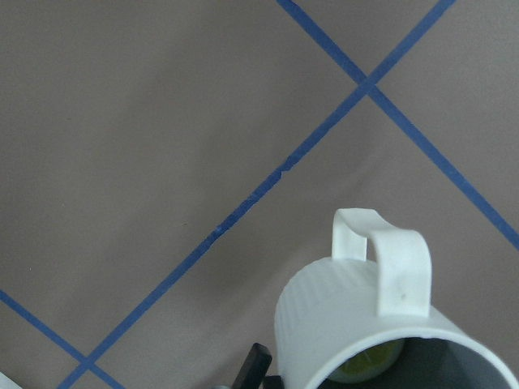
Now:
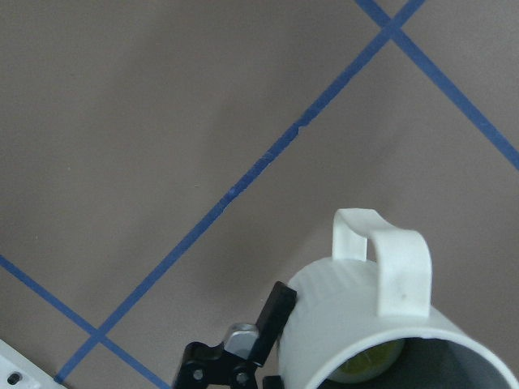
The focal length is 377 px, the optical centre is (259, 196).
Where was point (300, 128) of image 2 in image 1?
[283, 173]
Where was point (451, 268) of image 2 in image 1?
hidden
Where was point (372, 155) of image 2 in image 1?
[350, 198]
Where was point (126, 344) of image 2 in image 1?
[114, 371]
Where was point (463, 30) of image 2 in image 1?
[432, 88]
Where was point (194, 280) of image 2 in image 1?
[181, 312]
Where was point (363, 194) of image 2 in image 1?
hidden
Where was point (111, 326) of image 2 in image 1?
[100, 354]
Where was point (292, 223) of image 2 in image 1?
[275, 259]
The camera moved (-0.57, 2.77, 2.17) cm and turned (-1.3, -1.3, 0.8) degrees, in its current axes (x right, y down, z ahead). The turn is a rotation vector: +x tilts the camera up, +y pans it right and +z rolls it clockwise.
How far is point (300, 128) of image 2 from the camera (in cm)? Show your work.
In image 1: (283, 173)
Lens distortion: small
With the camera's turn undone = (283, 173) rotated by (1.3, 1.3, -0.8) degrees = (291, 164)
Parallax in y = 164 - 128 = 36 px
Pixels from centre = 164 - 196 = -32 px
Depth = (focal length * move down - pixels from centre * move ahead) / parallax = (377 * 2.77 - (-32) * 2.17) / 36 = (1044.29 - (-69.44)) / 36 = 1113.73 / 36 = 30.9 cm
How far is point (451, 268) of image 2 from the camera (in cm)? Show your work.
In image 1: hidden, so can't triangulate
Estimated depth ≈ 34.1 cm
